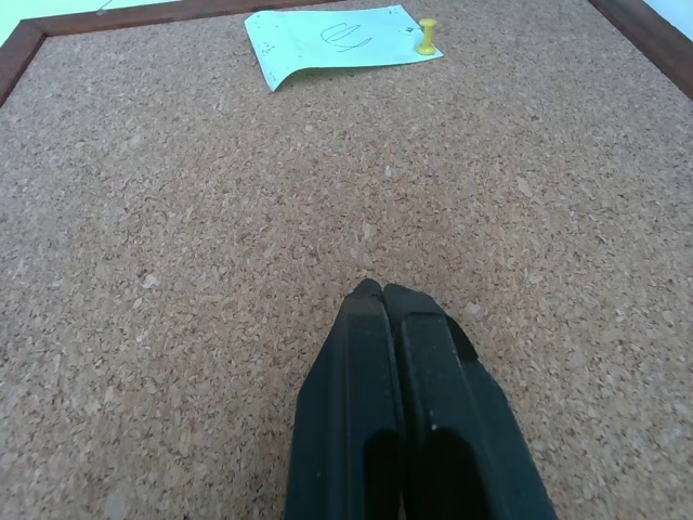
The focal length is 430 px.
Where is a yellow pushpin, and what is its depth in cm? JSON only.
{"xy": [427, 48], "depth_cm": 17.2}
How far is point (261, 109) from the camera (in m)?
0.157
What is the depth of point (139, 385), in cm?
9.7
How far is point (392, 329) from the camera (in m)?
0.081
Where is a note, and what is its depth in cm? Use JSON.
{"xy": [292, 40], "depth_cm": 18.2}
